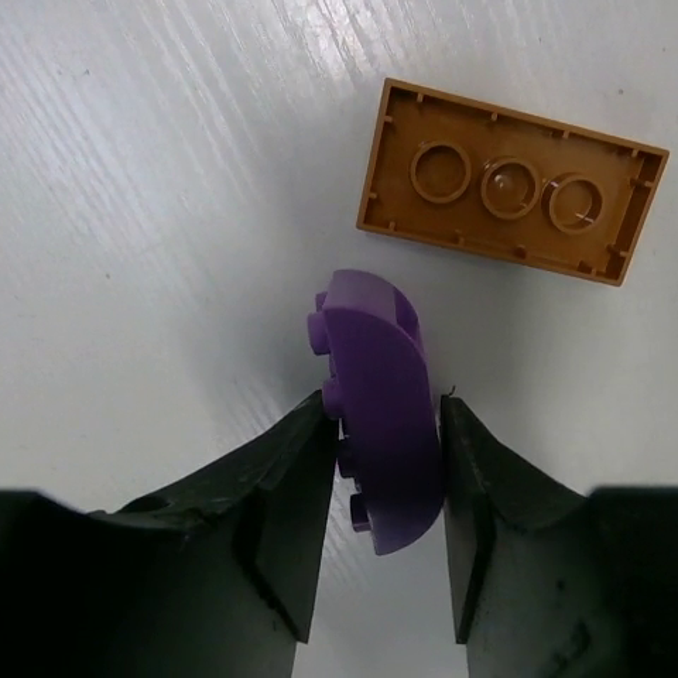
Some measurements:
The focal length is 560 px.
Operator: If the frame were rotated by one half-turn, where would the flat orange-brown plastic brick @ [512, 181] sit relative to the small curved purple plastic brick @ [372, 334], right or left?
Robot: Left.
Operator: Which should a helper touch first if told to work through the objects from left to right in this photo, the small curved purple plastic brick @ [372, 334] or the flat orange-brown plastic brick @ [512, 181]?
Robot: The small curved purple plastic brick.
